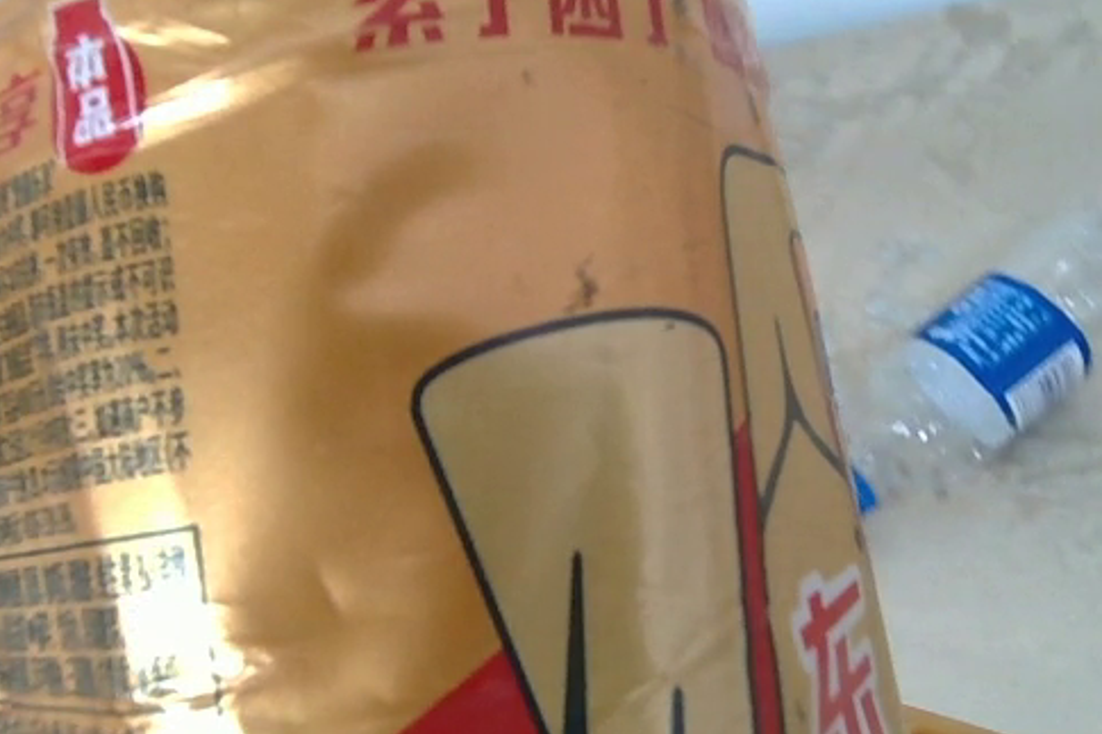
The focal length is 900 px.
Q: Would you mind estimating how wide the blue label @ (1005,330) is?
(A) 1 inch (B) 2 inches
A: (B)
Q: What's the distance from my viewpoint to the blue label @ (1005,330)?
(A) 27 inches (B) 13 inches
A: (B)
